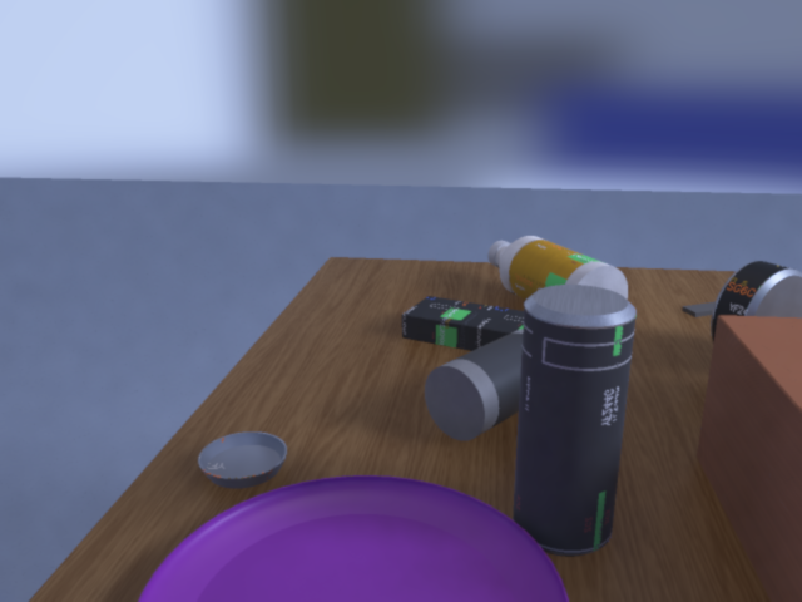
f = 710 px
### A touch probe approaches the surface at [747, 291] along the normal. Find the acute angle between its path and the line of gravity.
49°

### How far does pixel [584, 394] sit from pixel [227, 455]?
24 centimetres

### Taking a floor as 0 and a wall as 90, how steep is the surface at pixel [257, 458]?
0°

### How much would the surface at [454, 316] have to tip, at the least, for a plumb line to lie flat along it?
89°

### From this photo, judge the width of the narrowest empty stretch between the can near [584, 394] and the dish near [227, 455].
14 centimetres

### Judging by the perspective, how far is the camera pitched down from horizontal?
20°

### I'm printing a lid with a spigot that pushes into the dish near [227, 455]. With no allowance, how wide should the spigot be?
5 centimetres

